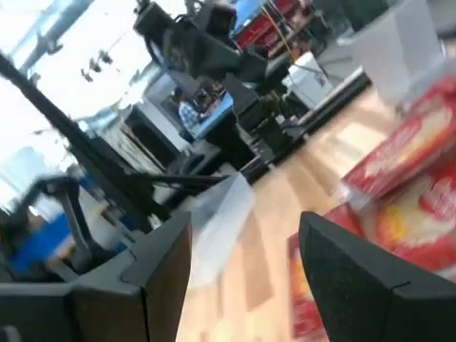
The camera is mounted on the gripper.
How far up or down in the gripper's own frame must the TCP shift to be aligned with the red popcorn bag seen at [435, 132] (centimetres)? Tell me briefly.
Move 2.4 cm down.
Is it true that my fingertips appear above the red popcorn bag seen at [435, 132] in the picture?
No.
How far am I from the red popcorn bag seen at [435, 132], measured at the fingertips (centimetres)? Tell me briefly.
I'd put it at 34.0 cm.
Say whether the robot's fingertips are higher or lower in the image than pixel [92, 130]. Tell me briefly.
In the image, the robot's fingertips appear lower than pixel [92, 130].
